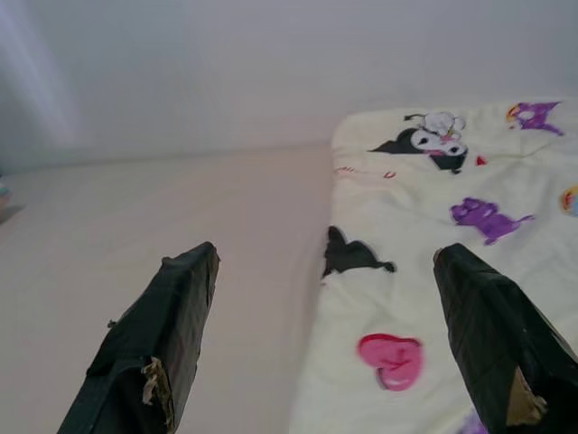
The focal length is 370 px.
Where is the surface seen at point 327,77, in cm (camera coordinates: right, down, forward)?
(10.0, -34.2, 92.0)

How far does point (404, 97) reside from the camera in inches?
35.92

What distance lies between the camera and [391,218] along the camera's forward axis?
1.947 feet

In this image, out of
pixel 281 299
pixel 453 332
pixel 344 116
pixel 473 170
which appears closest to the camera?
pixel 453 332

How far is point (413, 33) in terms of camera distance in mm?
836

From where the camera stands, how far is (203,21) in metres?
0.900

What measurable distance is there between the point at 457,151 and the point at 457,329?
74.7 centimetres

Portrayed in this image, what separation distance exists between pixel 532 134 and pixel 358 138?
0.360 meters

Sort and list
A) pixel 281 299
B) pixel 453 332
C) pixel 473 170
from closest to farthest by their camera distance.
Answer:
1. pixel 453 332
2. pixel 281 299
3. pixel 473 170

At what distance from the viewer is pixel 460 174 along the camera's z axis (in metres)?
0.678

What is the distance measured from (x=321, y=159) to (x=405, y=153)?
22.7cm

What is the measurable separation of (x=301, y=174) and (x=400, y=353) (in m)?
0.552

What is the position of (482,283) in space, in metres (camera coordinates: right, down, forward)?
(0.043, 0.015, 0.080)

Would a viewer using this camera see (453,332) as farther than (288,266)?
No

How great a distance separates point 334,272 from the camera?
0.518 meters

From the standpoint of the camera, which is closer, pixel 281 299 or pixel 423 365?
pixel 423 365

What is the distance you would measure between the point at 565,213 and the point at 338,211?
1.133 feet

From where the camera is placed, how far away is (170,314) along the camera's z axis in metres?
0.071

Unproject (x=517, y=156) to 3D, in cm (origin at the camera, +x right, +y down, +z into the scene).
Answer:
(45.0, -11.0, 70.8)

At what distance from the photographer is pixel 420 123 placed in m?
0.843

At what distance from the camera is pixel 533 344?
64mm

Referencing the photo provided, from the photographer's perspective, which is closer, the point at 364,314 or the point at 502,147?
the point at 364,314

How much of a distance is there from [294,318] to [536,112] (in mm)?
699
